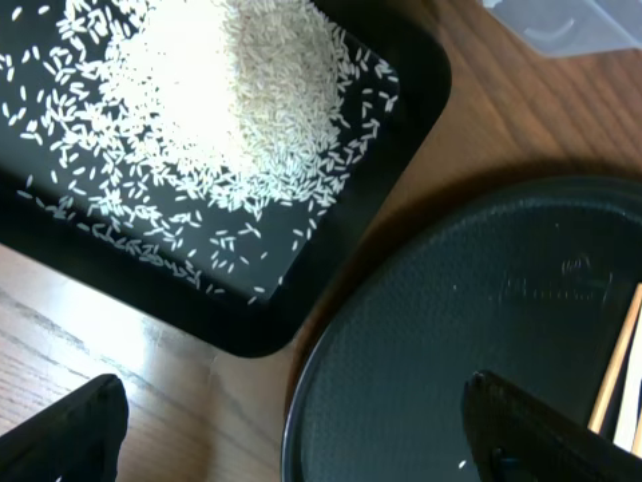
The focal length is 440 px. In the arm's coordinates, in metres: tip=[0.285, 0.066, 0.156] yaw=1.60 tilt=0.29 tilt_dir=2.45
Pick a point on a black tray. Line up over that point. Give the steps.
Black tray: pixel (249, 327)
Spot straight below the gripper: (239, 233)
Gap right in the image ≈ 0.003 m
Gap up in the image ≈ -0.054 m
Image right, in the arm's axes = (cos(yaw), sin(yaw)) = (cos(1.60), sin(1.60)) = (-0.029, 1.000)
Image up, in the arm's axes = (-sin(yaw), cos(yaw)) = (-1.000, -0.029)
Move = gap right * image right + gap up * image up = 0.003 * (-0.029, 1.000) + (-0.054) * (-1.000, -0.029) = (0.054, 0.005) m
Goal = tip + move = (0.285, 0.066) + (0.054, 0.005) = (0.339, 0.071) m
Distance to move = sqrt(0.054^2 + 0.005^2) = 0.054 m
Lined up to begin with (within 0.02 m)? 0.054 >= 0.02, so no
